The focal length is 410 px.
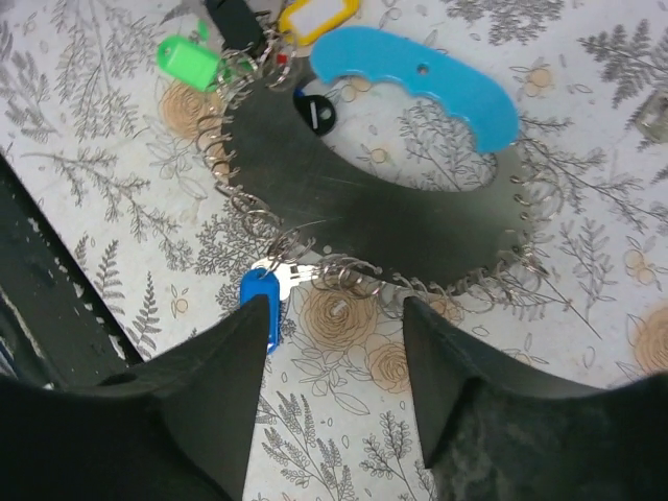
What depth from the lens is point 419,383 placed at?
12.3cm

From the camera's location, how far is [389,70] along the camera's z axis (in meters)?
0.212

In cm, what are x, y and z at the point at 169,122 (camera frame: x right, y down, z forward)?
(-9.8, -7.7, 23.6)

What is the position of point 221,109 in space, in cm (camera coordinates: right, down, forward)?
(-6.6, -8.3, 23.2)

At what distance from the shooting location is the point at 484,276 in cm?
21.0

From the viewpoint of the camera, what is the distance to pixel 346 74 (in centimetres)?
21.6

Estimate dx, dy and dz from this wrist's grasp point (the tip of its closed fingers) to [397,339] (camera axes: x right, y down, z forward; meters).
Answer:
(0.032, 0.026, 0.067)

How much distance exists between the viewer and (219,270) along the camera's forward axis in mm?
230

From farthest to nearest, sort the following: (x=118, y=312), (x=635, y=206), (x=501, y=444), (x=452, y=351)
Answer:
(x=118, y=312) → (x=635, y=206) → (x=452, y=351) → (x=501, y=444)

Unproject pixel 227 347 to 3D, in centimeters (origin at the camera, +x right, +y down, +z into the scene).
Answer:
(-2.6, 2.1, 9.5)

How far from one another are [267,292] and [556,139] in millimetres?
171

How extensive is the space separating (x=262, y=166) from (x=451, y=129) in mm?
102

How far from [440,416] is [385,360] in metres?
0.122

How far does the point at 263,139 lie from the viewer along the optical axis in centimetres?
21.5

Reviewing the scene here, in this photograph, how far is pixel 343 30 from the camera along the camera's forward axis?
21.5cm

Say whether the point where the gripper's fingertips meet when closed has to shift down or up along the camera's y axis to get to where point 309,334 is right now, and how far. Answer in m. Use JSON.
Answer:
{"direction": "down", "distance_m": 0.024}

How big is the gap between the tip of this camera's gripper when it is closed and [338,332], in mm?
75

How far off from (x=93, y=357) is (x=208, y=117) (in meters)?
0.155

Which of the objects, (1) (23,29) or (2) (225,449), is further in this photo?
(1) (23,29)

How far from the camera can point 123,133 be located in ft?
0.787

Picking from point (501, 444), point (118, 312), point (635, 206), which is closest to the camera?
point (501, 444)

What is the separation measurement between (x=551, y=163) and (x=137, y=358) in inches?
9.91

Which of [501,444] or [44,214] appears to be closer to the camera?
[501,444]

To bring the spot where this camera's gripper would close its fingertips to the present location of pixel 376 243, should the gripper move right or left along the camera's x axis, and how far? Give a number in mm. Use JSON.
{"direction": "right", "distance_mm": 21}

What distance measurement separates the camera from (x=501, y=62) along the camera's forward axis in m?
0.215

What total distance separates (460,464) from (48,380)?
25.4 centimetres
